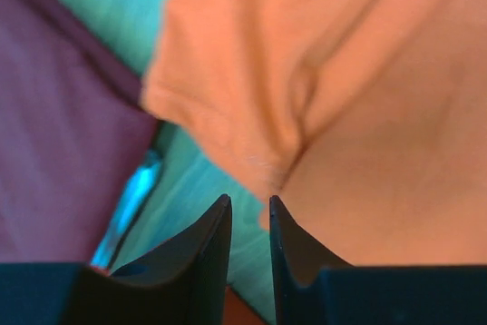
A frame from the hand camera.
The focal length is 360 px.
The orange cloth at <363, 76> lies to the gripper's right.
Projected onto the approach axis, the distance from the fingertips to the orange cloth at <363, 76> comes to 2.0 inches.
